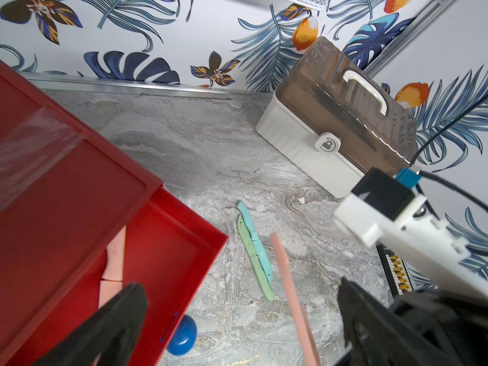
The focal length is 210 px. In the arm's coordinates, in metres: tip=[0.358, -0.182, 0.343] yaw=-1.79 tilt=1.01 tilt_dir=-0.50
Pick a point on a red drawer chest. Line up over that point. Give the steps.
Red drawer chest: pixel (30, 145)
Going straight down, the gripper lands at: (188, 294)
Gap right in the picture ≈ -0.154 m
Gap up in the picture ≈ 0.109 m
Picture right, in the arm's axes = (cos(yaw), sin(yaw)) = (cos(-1.79), sin(-1.79)) = (-0.217, -0.976)
Picture up, in the arm's axes = (-sin(yaw), cos(yaw)) = (0.976, -0.217)
Move = gap right * picture right + gap up * picture up = -0.154 * (-0.217, -0.976) + 0.109 * (0.976, -0.217) = (0.140, 0.127) m
Goal = tip + move = (0.358, -0.182) + (0.140, 0.127) = (0.498, -0.055) m
Distance to move = sqrt(0.140^2 + 0.127^2) = 0.189 m
Lined up to begin with (within 0.02 m)? 0.189 >= 0.02, so no
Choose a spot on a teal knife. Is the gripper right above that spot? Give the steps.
Teal knife: pixel (255, 239)
Going straight down, the gripper lands at: (188, 294)
Gap right in the picture ≈ 0.164 m
Gap up in the picture ≈ 0.099 m
Picture right, in the arm's axes = (cos(yaw), sin(yaw)) = (cos(-1.79), sin(-1.79)) = (-0.217, -0.976)
Picture up, in the arm's axes = (-sin(yaw), cos(yaw)) = (0.976, -0.217)
Move = gap right * picture right + gap up * picture up = 0.164 * (-0.217, -0.976) + 0.099 * (0.976, -0.217) = (0.061, -0.182) m
Goal = tip + move = (0.358, -0.182) + (0.061, -0.182) = (0.419, -0.364) m
Distance to move = sqrt(0.061^2 + (-0.182)^2) = 0.192 m
Lined up (within 0.02 m)? 0.192 >= 0.02, so no
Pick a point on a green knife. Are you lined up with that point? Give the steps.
Green knife: pixel (253, 261)
Going straight down, the gripper lands at: (188, 294)
Gap right in the picture ≈ 0.160 m
Gap up in the picture ≈ 0.056 m
Picture right, in the arm's axes = (cos(yaw), sin(yaw)) = (cos(-1.79), sin(-1.79)) = (-0.217, -0.976)
Picture up, in the arm's axes = (-sin(yaw), cos(yaw)) = (0.976, -0.217)
Move = gap right * picture right + gap up * picture up = 0.160 * (-0.217, -0.976) + 0.056 * (0.976, -0.217) = (0.020, -0.168) m
Goal = tip + move = (0.358, -0.182) + (0.020, -0.168) = (0.378, -0.350) m
Distance to move = sqrt(0.020^2 + (-0.168)^2) = 0.169 m
Lined up (within 0.02 m)? 0.169 >= 0.02, so no
